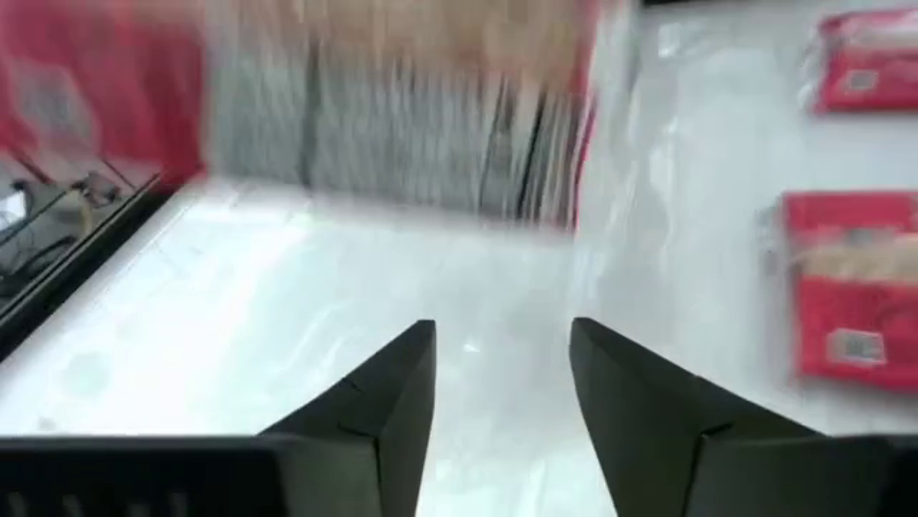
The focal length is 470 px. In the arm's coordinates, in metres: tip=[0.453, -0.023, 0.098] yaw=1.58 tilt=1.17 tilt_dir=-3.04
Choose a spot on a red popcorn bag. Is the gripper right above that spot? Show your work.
Red popcorn bag: at (852, 230)
Going straight down, the gripper lands at: (545, 492)
Error right in the image ≈ 0.144 m
Error up in the image ≈ 0.085 m
Image right, in the arm's axes = (cos(yaw), sin(yaw)) = (cos(1.58), sin(1.58)) = (-0.009, 1.000)
Image up, in the arm's axes = (-sin(yaw), cos(yaw)) = (-1.000, -0.009)
Move = error right · image right + error up · image up = 0.144 · (-0.009, 1.000) + 0.085 · (-1.000, -0.009) = (-0.086, 0.143) m
Target = tip + move = (0.453, -0.023) + (-0.086, 0.143) = (0.367, 0.120) m
Distance to move = √((-0.086)² + 0.143²) = 0.167 m
Lined up (within 0.02 m)? 0.167 ≥ 0.02, so no
